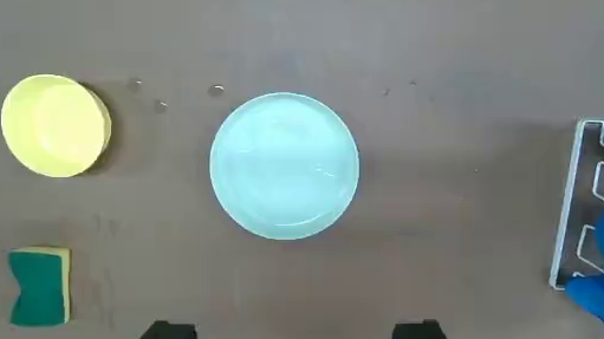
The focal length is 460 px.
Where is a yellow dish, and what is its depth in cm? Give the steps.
Pixel: (56, 126)
Endpoints: (25, 167), (82, 85)
Apparent size = √((82 − 25)² + (167 − 85)²) = 100 px
Real size ≈ 11.6 cm
Depth = focal length × real size ÷ apparent size = 460 × 11.6 ÷ 100 = 53.4 cm
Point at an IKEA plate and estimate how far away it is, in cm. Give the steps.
Pixel: (283, 165)
Endpoints: (209, 165), (359, 165)
Apparent size = 359 − 209 = 150 px
Real size ≈ 18.5 cm
Depth = focal length × real size ÷ apparent size = 460 × 18.5 ÷ 150 = 56.7 cm
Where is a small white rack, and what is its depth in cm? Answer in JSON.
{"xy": [577, 204], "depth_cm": 59.8}
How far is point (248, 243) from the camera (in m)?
0.604
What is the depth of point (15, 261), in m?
0.594
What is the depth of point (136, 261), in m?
0.608
